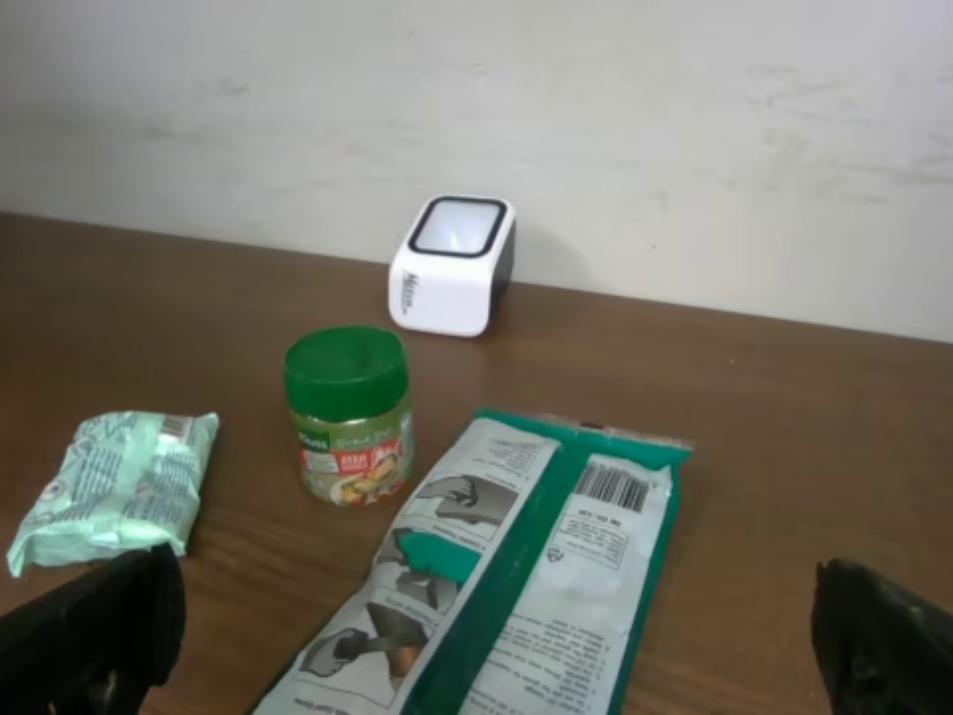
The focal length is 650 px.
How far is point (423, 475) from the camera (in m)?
0.391
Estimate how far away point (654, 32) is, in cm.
51.7
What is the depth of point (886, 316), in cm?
55.2
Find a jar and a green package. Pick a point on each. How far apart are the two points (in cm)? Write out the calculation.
Jar: pixel (344, 360), depth ≈ 34.0 cm
Green package: pixel (116, 505), depth ≈ 31.7 cm
Difference across the image ≈ 13.0 cm
Depth difference = 34.0 - 31.7 = 2.3 cm
Straight-line distance = √(difference across the image² + depth difference²) = √(13.0² + 2.3²) = 13.2 cm
